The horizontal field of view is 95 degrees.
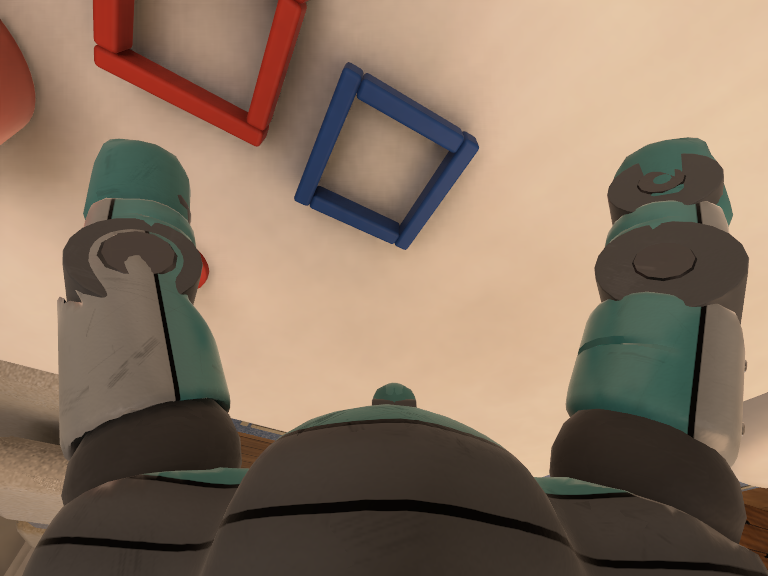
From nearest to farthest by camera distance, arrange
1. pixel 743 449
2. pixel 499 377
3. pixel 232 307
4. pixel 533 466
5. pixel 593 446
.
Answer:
pixel 593 446, pixel 232 307, pixel 499 377, pixel 533 466, pixel 743 449

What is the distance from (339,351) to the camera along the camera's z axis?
0.320m

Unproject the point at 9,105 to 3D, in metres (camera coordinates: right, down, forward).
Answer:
(-0.173, -0.084, 0.161)

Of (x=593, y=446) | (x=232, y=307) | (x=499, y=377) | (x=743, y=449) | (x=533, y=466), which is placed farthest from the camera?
(x=743, y=449)

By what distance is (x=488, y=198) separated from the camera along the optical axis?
209mm

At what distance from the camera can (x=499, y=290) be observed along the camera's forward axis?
261 millimetres

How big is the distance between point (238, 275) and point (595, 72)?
24.5 cm

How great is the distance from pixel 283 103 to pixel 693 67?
0.194 metres

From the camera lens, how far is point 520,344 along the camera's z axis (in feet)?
1.000

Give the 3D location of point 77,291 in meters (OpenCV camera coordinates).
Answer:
(-0.055, 0.001, 0.062)

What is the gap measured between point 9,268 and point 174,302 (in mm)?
310

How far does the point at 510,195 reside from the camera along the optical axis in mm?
207

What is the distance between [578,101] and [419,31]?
0.277ft

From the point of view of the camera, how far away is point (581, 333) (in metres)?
0.292

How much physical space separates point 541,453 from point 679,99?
17.01 inches

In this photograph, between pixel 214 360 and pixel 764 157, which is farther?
pixel 764 157

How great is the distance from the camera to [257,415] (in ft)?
1.357

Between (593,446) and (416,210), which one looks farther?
(416,210)

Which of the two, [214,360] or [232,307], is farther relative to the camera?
[232,307]

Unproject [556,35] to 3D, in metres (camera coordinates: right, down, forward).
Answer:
(0.076, -0.111, 0.154)

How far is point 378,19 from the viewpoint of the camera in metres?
0.152

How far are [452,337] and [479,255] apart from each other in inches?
3.55

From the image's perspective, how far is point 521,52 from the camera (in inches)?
6.24
